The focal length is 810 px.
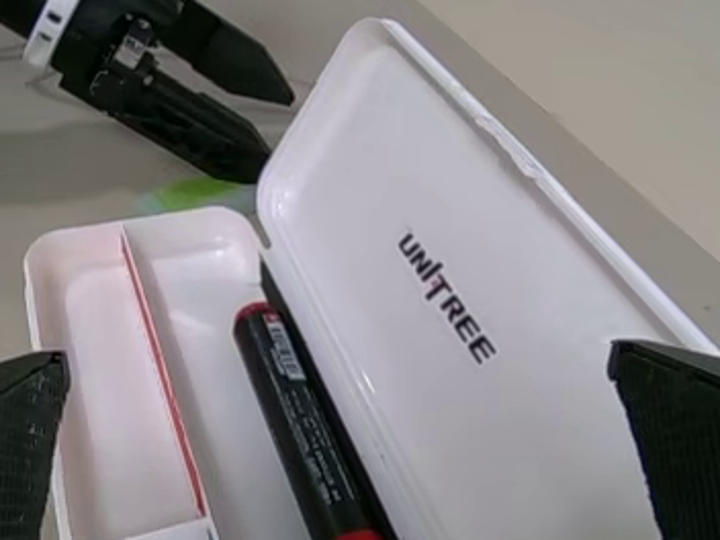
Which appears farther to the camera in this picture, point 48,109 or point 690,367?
point 48,109

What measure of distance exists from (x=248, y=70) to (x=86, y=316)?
0.155m

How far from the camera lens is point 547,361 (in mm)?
196

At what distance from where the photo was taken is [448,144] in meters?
0.233

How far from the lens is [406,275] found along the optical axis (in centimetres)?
24.1

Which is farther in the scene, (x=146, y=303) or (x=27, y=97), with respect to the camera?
(x=27, y=97)

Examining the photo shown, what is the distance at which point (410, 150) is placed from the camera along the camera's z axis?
0.247 meters

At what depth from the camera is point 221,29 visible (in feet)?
1.230

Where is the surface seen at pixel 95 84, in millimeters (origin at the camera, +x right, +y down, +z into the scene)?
(-104, -73, 314)

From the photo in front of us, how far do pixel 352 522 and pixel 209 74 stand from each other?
0.242 metres

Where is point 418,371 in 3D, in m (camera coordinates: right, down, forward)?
(0.016, 0.029, 0.230)

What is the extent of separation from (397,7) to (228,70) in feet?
0.692

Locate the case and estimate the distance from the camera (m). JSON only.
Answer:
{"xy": [252, 496], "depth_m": 0.227}

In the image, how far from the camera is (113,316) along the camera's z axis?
276 mm

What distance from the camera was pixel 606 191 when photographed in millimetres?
405

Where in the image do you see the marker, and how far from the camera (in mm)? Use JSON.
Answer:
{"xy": [320, 483], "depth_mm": 214}

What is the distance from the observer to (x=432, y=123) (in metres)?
0.240

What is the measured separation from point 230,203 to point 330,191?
2.92 inches

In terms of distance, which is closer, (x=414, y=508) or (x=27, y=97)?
(x=414, y=508)
